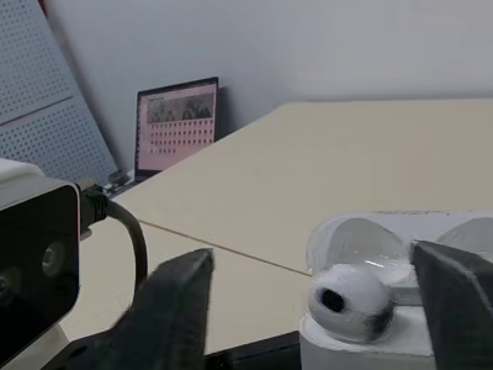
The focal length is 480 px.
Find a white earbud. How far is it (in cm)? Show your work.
Position in the image: (350, 304)
Edge pixels: (308, 303), (392, 303)
Size in the image = 392 - 308 = 84 px
True size: about 1.7 cm
Depth = focal length * true size / size in the image = 480 * 1.7 / 84 = 9.7 cm
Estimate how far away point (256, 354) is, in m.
0.131
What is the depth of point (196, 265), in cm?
10.4
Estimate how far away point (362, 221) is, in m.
0.109
